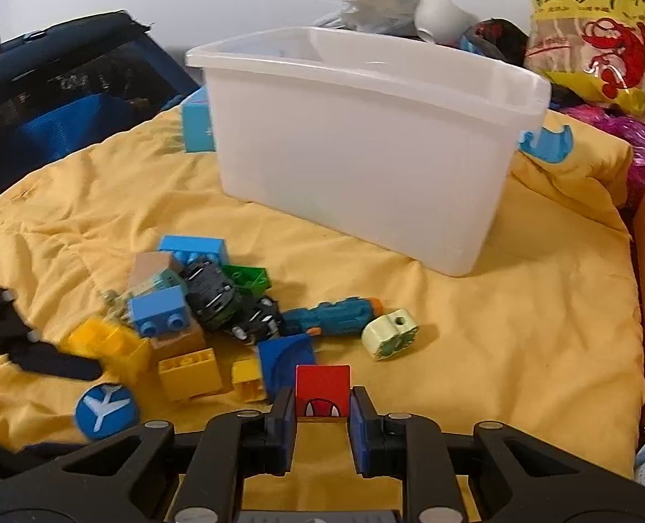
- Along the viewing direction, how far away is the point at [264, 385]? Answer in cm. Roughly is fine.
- ~21 centimetres
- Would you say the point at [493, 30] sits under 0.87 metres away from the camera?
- yes
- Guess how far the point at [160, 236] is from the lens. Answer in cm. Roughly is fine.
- ~33 centimetres
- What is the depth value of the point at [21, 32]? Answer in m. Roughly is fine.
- ~1.32 metres
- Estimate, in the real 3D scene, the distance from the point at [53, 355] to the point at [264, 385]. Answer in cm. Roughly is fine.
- ~12 centimetres
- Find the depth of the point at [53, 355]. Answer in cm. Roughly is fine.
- ~18 centimetres
